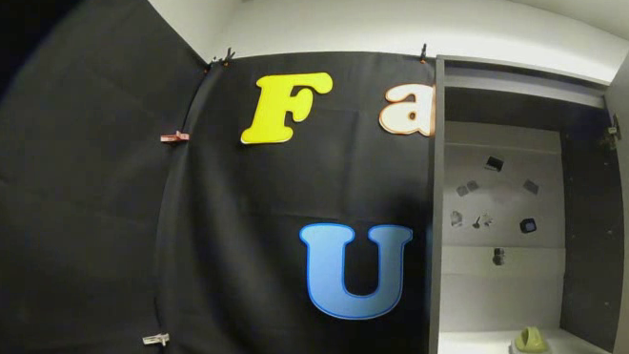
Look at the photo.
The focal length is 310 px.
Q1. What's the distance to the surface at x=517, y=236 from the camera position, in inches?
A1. 25 inches

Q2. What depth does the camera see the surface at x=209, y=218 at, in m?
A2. 0.91 metres

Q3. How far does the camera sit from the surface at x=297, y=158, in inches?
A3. 39 inches

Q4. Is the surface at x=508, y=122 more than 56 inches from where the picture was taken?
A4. nope

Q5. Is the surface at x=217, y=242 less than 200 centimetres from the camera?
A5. yep

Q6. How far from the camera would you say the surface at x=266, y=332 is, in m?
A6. 0.81 metres

